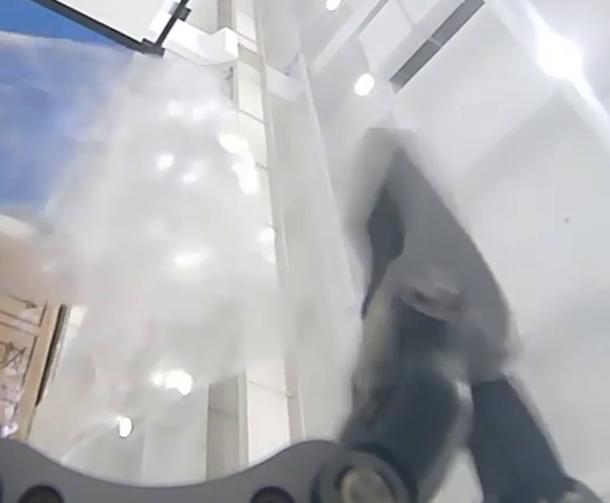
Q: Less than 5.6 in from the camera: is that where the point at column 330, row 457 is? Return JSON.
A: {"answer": true}
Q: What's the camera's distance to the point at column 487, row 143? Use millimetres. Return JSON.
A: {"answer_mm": 6336}
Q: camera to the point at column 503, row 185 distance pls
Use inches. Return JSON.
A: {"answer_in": 243.6}
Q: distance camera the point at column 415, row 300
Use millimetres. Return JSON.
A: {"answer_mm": 96}
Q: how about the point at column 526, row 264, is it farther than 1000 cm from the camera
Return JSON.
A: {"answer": false}
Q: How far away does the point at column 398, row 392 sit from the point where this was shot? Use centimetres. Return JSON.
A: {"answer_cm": 8.4}
